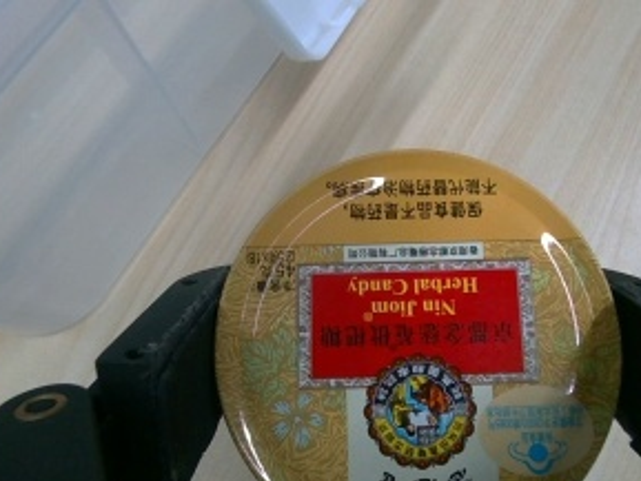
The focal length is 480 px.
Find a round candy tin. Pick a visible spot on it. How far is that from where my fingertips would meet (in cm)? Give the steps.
Where the fingertips would meet: pixel (407, 298), depth ~ 11.4 cm
Round candy tin: pixel (420, 340), depth ~ 7.6 cm
Forward = object depth - fingertip depth = 7.6 - 11.4 = -3.8 cm
Right of the fingertips ~ -0.1 cm
Down from the fingertips ~ 0.4 cm
Straight-line distance = sqrt(forward**2 + right**2 + down**2) = sqrt((-3.8)**2 + (-0.1)**2 + 0.4**2) = 3.8 cm
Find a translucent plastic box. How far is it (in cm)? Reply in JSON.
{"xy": [69, 98], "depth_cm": 12.4}
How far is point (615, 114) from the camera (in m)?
0.201
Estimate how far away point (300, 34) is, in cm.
13.8
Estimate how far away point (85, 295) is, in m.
0.172
